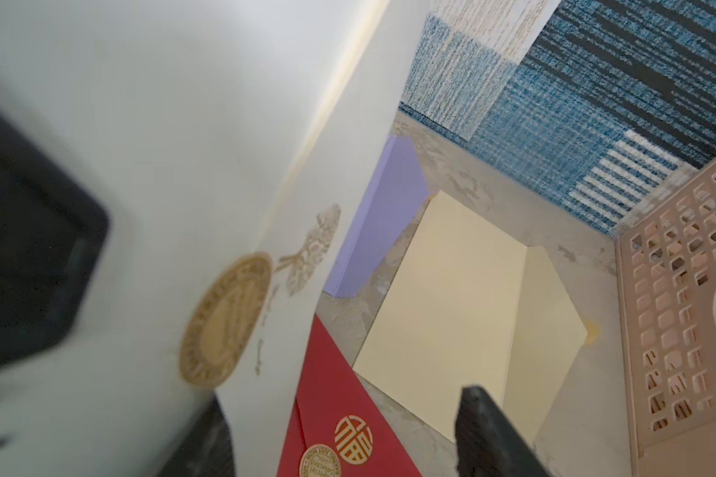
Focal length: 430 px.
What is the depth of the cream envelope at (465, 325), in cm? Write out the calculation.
Actual span ≈ 16.3 cm
Opposite edges: (390, 287), (564, 376)
Span in pixels = √((564 - 390)² + (376 - 287)²) = 195 px
Distance = focal length · actual span / span in pixels = 430 · 16.3 / 195 = 35.9 cm
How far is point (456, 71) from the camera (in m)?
0.537
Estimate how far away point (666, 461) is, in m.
0.308
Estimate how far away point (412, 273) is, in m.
0.380
